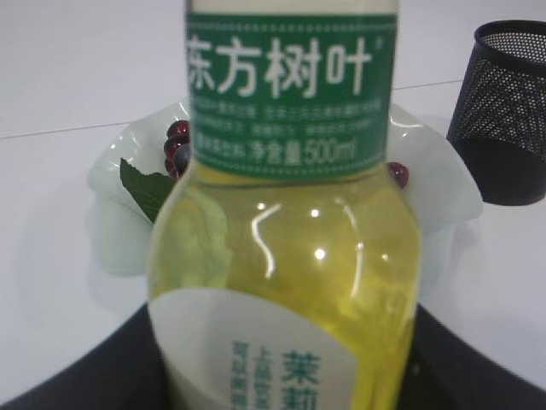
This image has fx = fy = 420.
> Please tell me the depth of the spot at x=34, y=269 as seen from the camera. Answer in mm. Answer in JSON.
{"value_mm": 260}
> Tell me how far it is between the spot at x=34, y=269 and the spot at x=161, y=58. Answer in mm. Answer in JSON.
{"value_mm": 342}
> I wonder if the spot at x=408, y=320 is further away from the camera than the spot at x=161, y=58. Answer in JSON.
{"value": false}
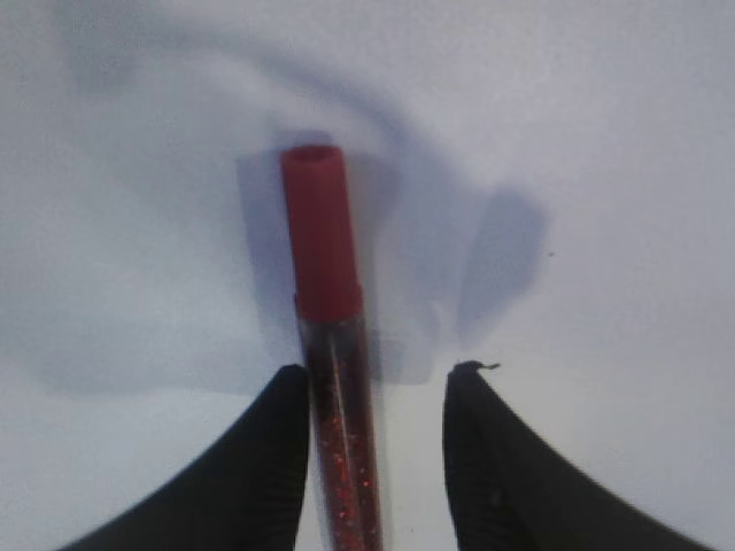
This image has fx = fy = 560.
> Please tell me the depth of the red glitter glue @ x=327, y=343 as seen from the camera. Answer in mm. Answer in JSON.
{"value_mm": 113}
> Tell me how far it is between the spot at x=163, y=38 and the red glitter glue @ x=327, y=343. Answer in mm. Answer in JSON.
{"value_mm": 62}
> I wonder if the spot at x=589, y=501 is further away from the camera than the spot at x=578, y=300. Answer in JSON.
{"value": false}
